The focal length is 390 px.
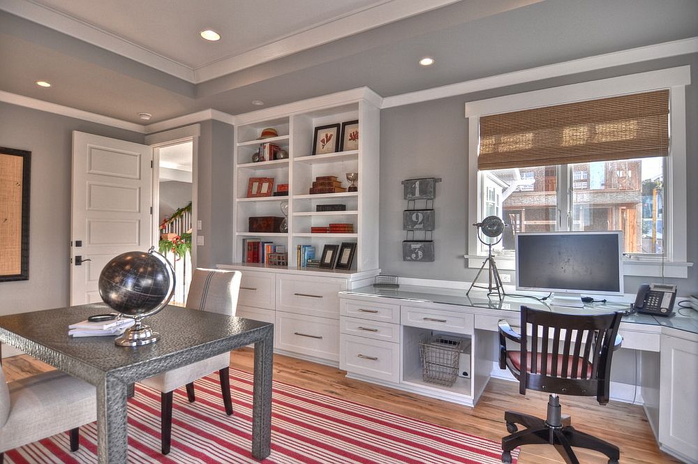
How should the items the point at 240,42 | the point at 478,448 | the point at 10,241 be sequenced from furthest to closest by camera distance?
the point at 10,241 → the point at 240,42 → the point at 478,448

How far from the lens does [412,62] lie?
2902 mm

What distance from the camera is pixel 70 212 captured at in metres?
4.11

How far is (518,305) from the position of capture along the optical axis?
2.57 meters

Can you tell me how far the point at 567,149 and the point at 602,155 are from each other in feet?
0.77

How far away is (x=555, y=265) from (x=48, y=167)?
4.78m

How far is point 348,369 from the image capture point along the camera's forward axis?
3.08 meters

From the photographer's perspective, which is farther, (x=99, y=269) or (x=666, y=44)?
(x=99, y=269)

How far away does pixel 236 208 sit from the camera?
4375 millimetres

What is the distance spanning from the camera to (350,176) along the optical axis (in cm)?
365

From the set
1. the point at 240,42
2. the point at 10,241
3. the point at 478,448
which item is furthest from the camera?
the point at 10,241

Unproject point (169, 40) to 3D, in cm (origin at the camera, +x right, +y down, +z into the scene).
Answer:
(-142, -152, 305)

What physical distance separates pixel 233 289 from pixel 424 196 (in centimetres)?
179

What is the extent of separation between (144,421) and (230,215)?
2.40 metres

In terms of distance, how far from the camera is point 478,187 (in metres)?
3.21

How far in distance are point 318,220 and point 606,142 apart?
2610 mm

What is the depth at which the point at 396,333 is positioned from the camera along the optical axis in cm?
286

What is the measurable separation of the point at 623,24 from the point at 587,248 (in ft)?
4.54

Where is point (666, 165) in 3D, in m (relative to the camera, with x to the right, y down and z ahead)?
(2.15, -0.45, 2.62)

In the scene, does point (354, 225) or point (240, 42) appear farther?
point (354, 225)

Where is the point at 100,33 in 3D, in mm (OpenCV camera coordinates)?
(-1891, -1512, 2930)

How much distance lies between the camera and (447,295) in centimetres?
297

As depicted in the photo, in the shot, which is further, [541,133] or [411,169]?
[411,169]
